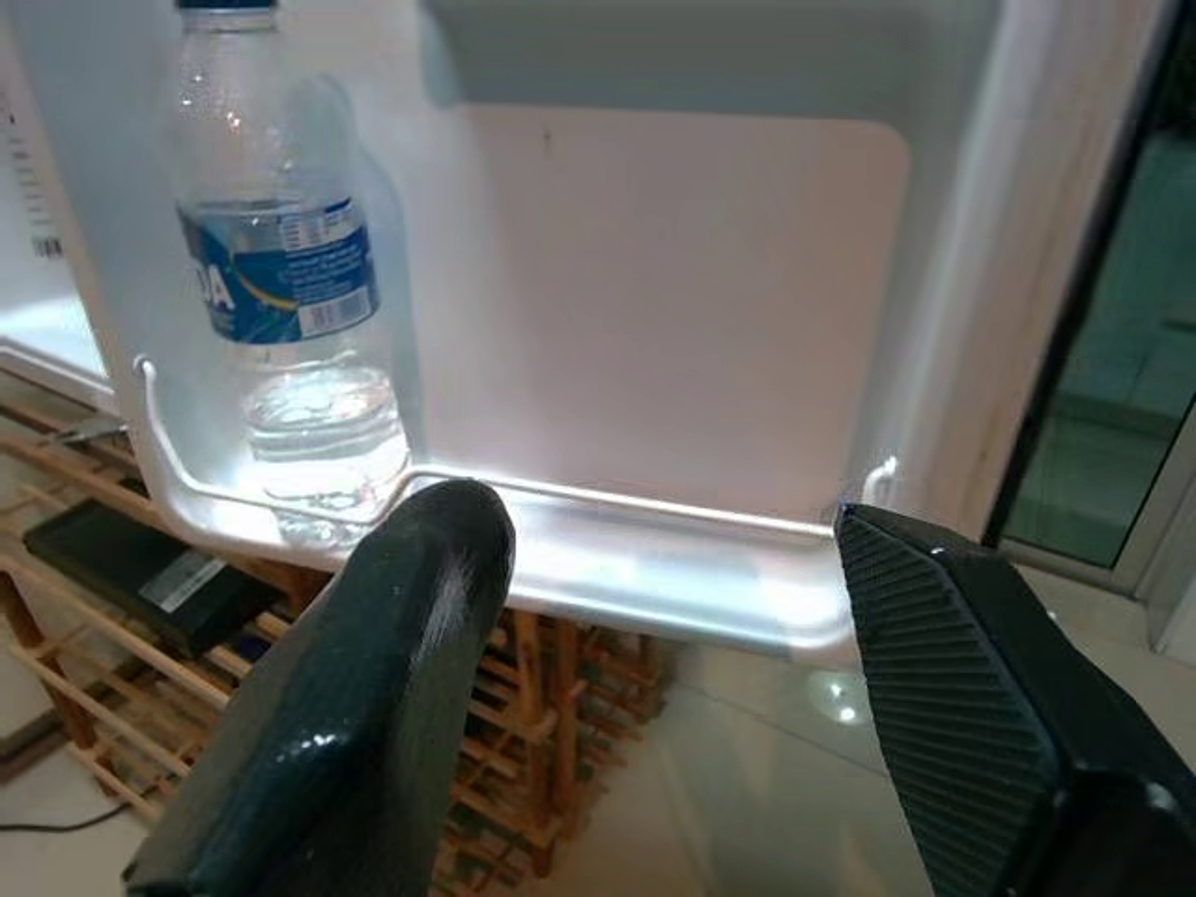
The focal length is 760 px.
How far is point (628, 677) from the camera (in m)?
0.973
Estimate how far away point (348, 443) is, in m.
0.307
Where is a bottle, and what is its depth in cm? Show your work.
Pixel: (258, 139)
Edge pixels: (196, 272), (369, 243)
Span in pixels = √((369 − 196)² + (272 − 243)²) = 175 px
Real span ≈ 5.9 cm
Depth = focal length × real span ÷ span in pixels = 760 × 5.9 ÷ 175 = 25.6 cm
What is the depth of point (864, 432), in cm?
27.0
